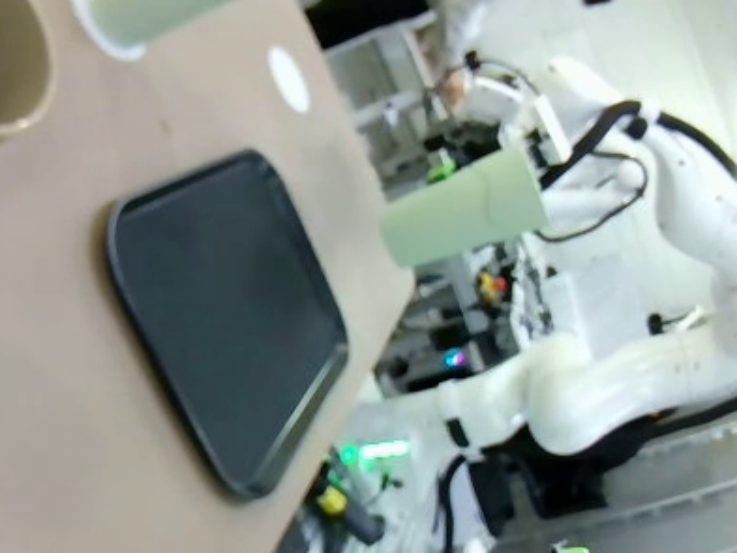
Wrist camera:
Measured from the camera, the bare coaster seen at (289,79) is 93.4 cm away.
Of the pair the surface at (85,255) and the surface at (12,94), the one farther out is the surface at (85,255).
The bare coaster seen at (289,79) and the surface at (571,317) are 202.3 cm apart.
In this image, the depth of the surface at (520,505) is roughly 322.2 cm.
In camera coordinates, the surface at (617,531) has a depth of 364.1 cm.
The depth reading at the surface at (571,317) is 268.3 cm.
